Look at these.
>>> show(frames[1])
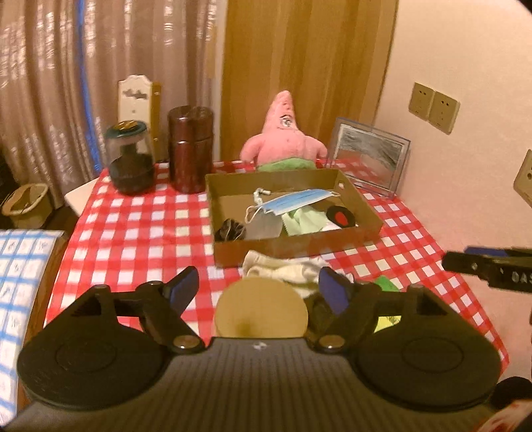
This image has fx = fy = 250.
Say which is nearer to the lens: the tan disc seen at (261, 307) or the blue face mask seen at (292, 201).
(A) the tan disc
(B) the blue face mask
A
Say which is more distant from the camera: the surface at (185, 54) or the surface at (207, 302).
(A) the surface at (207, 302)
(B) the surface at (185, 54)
B
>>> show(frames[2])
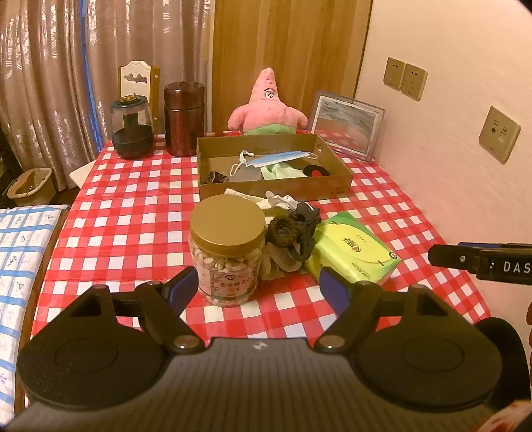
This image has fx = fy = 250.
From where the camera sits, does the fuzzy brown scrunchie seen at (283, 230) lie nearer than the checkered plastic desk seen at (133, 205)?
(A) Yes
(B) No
A
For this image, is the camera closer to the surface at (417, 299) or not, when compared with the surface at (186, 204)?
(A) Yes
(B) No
A
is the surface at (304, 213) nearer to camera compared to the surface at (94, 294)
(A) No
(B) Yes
A
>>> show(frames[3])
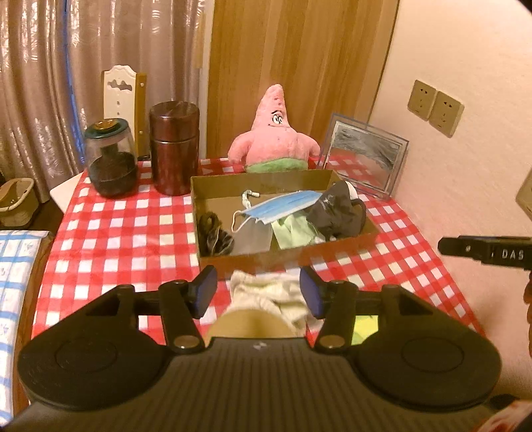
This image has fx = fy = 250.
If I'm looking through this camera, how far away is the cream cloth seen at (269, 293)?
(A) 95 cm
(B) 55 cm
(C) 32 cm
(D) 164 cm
C
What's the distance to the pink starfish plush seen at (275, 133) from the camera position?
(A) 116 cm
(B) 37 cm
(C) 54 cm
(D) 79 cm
C
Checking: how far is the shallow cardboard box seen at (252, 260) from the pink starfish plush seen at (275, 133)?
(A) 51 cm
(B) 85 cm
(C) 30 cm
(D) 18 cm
C
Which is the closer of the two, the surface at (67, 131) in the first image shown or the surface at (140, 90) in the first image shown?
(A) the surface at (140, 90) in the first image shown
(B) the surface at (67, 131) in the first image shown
A
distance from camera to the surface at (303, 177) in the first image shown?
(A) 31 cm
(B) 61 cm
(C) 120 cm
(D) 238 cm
B
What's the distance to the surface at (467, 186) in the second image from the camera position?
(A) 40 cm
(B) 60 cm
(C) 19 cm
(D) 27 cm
A
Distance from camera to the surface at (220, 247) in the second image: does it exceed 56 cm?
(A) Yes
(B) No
B
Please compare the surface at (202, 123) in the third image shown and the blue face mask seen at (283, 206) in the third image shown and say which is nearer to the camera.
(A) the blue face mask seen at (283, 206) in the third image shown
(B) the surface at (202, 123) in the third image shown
A
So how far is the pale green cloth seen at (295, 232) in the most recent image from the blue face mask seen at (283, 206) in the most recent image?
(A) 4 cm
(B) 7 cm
B
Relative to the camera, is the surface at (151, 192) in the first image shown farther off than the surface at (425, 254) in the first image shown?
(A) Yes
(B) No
A
